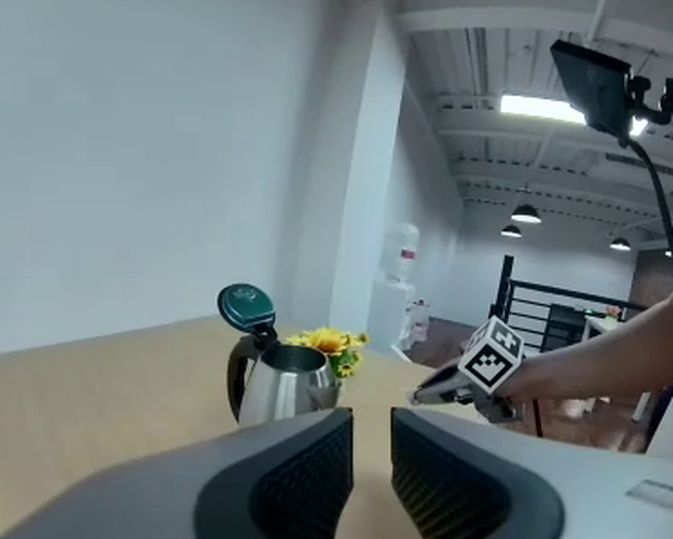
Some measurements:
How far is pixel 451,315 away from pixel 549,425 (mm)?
approximately 3596 mm
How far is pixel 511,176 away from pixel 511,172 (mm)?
approximately 68 mm
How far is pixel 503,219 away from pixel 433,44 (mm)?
approximately 3583 mm
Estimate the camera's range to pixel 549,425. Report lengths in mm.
approximately 1519 mm
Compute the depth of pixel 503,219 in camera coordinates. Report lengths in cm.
approximately 452 cm
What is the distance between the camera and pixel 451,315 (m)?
approximately 5.04 m
